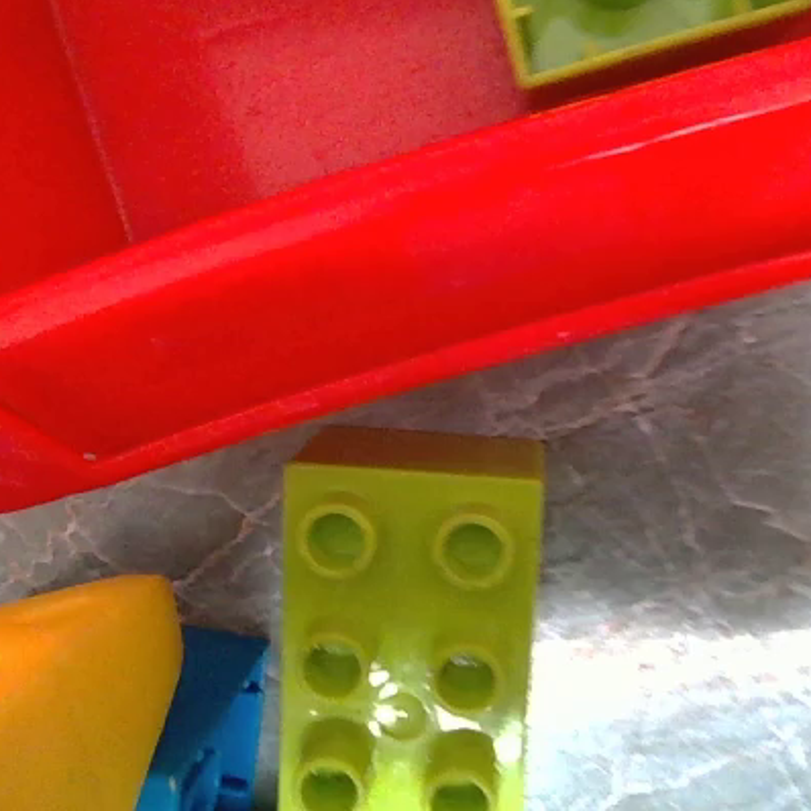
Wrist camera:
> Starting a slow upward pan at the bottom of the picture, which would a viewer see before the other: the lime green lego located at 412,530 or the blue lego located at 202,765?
the blue lego
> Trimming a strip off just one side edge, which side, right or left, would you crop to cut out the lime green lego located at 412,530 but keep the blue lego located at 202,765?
right
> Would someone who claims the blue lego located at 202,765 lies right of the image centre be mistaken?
yes
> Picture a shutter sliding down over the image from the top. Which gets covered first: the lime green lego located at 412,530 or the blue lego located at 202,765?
the lime green lego
